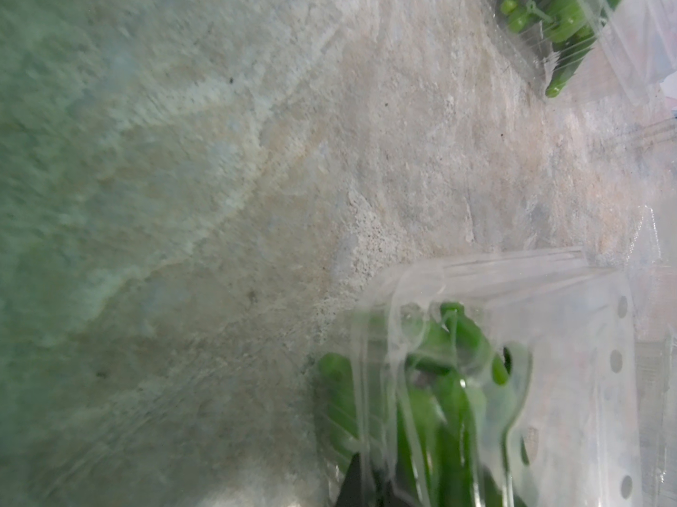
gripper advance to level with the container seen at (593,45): 19.5 centimeters
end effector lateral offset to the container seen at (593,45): Right: 14.6 centimeters
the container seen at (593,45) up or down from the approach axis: Up
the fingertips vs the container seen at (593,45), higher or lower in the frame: Lower
